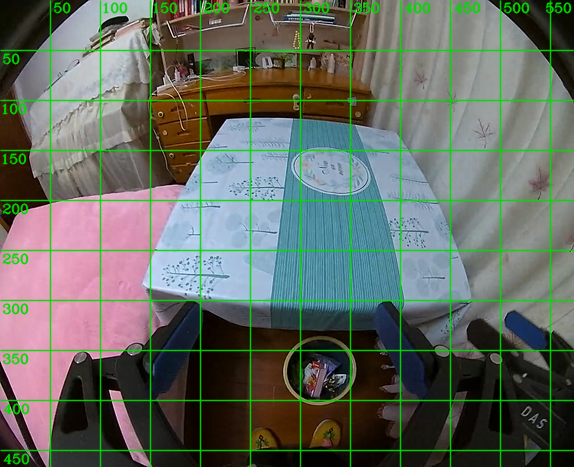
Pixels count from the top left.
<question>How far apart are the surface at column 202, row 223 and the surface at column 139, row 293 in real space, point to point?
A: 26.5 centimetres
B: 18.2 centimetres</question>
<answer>A</answer>
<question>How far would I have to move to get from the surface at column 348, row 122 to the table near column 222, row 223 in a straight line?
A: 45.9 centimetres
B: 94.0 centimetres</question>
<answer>B</answer>
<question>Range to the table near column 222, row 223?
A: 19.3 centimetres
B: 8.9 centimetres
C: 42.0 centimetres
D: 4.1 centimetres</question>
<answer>C</answer>
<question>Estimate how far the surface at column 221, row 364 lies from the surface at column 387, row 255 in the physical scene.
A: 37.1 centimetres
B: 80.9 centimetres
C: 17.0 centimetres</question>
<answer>B</answer>
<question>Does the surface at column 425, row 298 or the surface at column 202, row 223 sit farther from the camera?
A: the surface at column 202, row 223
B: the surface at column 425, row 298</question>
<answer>A</answer>
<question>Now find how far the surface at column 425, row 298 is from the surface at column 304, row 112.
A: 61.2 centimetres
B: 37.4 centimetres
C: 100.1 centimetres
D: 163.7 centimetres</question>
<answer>C</answer>
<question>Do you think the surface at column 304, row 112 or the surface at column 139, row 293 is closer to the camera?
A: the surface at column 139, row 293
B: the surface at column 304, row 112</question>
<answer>A</answer>
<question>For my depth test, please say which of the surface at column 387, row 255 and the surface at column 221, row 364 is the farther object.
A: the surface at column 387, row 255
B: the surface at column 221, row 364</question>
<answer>B</answer>
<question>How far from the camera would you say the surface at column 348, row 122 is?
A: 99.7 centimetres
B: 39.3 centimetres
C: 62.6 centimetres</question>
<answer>A</answer>
